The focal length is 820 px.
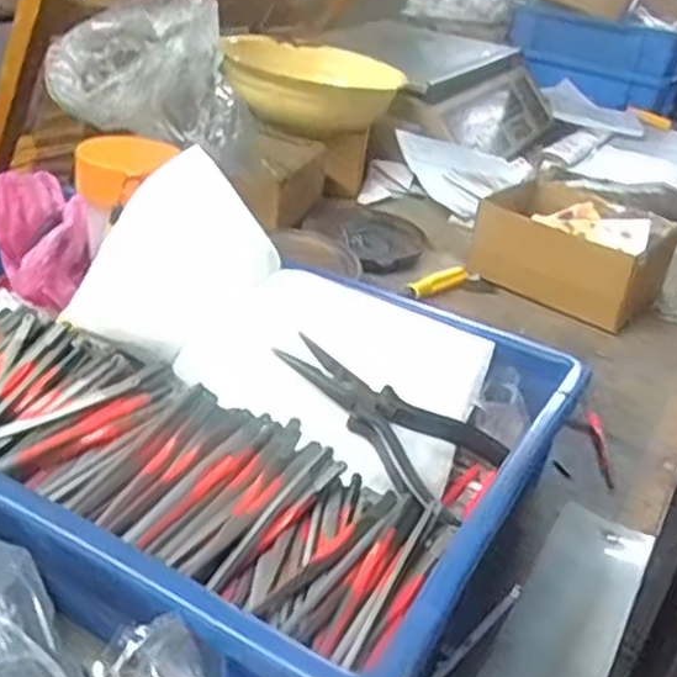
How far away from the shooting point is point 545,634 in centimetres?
39.8

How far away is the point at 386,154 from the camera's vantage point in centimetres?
89.9

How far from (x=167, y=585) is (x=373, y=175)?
2.183ft

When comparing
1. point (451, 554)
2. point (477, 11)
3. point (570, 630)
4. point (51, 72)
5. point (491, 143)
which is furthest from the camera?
point (477, 11)

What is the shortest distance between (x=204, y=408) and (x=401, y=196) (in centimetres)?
50.6

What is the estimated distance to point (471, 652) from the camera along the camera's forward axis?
1.270 feet

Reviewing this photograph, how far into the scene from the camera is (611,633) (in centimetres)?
39.9

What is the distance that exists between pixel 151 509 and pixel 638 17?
3.643 ft

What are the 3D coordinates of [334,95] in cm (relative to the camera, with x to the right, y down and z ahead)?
(-0.4, -23.3, 78.8)

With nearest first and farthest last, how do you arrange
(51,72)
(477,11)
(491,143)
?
(51,72)
(491,143)
(477,11)

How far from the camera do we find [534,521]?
0.478m

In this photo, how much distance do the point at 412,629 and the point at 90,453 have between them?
0.610 feet

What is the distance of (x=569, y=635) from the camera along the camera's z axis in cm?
39.7

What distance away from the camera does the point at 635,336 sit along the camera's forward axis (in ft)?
2.205

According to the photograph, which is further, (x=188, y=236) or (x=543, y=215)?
(x=543, y=215)

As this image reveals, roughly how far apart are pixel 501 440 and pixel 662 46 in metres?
0.911

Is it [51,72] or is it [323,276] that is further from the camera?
[51,72]

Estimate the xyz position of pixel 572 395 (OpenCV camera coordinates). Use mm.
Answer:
(132, 32, 462)

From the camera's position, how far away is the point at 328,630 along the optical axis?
342mm

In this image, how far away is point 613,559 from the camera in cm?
44.3

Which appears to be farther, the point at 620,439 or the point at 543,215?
the point at 543,215

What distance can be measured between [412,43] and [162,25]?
57.6cm

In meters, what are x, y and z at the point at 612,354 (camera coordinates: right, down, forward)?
(0.216, 0.013, 0.645)
